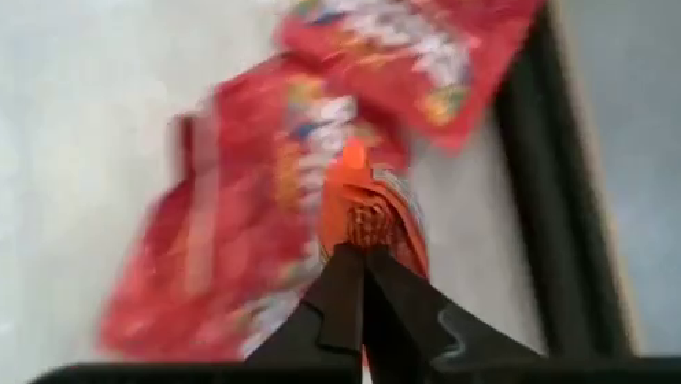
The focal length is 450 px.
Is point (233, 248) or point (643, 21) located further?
point (643, 21)

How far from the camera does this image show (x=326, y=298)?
0.253 ft

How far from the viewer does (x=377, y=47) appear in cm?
13.9

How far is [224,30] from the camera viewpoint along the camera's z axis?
15.7 centimetres

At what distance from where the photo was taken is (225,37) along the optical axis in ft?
0.514

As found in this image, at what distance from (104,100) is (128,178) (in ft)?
0.094

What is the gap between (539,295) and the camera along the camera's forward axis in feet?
0.522

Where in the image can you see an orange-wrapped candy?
(354, 210)

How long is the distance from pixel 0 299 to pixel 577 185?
0.645 feet

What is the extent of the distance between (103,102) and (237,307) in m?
0.086

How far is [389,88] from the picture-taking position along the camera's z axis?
137 millimetres

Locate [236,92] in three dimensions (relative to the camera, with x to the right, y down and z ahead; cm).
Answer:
(-3.2, -3.0, 13.6)

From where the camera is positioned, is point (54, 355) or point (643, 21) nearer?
point (54, 355)

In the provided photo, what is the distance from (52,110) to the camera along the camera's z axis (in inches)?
5.83

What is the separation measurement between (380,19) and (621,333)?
5.06 inches

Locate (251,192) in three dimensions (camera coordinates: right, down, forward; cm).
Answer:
(-2.6, 0.0, 13.1)

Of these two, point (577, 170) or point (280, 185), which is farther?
point (577, 170)

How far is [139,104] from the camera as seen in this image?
151 mm
